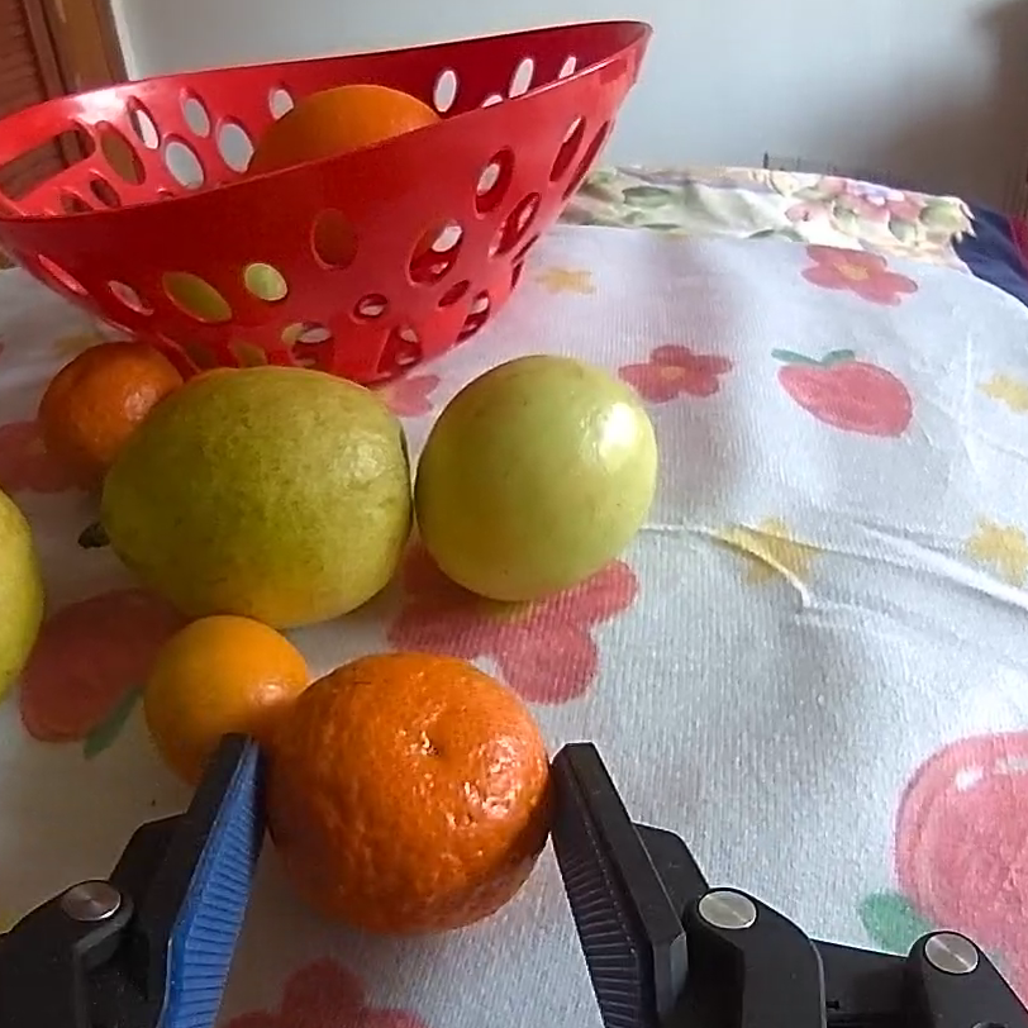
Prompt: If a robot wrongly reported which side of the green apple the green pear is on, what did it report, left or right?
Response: right

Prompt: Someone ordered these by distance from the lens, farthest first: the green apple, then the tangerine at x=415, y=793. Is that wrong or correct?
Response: correct

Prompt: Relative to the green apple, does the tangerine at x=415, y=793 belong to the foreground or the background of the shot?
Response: the foreground

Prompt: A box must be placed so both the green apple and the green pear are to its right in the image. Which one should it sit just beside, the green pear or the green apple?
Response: the green pear

